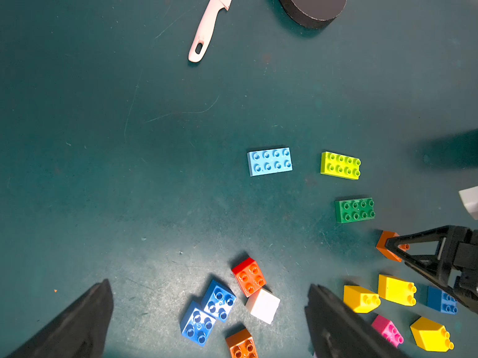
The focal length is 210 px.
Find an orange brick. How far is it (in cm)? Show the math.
Pixel: (241, 343)
Edges: (230, 354), (255, 346)
Size in pixels = sqrt((255 - 230)^2 + (354 - 346)^2) = 26 px
Physical size ≈ 3.2 cm
Depth = focal length * physical size / size in pixels = 210 * 3.2 / 26 = 25.8 cm
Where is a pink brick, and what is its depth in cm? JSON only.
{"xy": [383, 325], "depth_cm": 31.0}
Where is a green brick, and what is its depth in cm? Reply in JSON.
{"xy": [350, 209], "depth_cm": 31.4}
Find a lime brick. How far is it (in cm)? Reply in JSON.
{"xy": [338, 165], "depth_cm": 31.4}
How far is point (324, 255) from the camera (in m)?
0.308
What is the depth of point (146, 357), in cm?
24.8
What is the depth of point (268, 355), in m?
0.281
